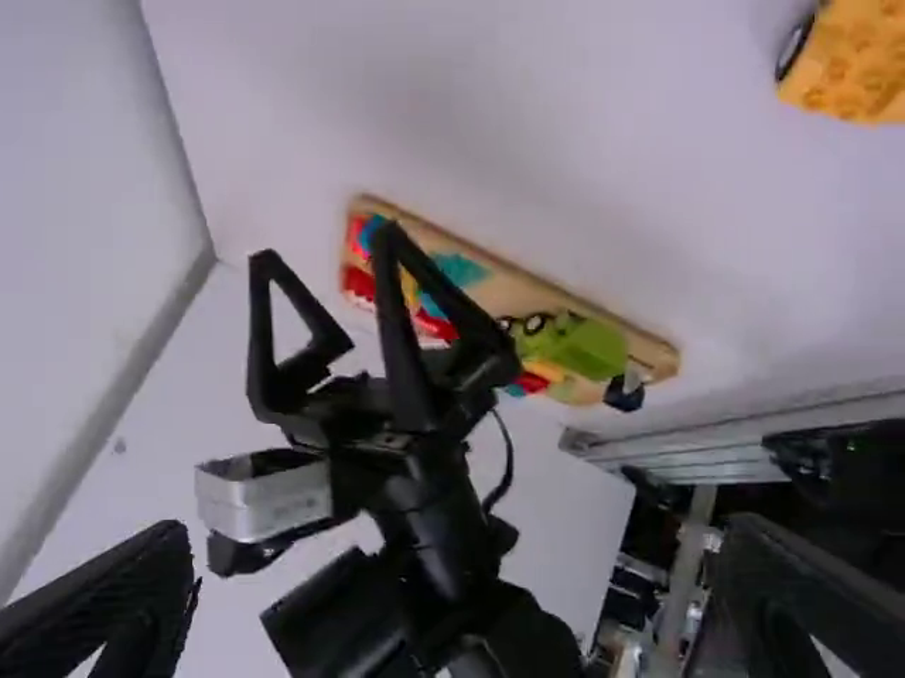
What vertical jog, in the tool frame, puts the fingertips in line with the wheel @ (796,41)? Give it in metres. 0.088 m up.
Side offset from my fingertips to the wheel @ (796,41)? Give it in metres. 0.153 m to the right.
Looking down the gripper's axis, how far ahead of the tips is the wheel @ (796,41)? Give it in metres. 0.213 m.
